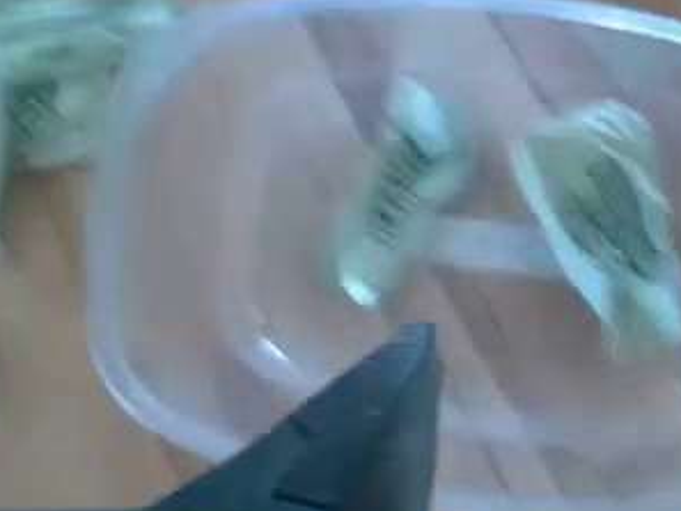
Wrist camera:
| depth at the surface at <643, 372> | 16.6 cm |
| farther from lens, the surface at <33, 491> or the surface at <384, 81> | the surface at <33, 491> |
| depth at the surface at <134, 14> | 22.6 cm |
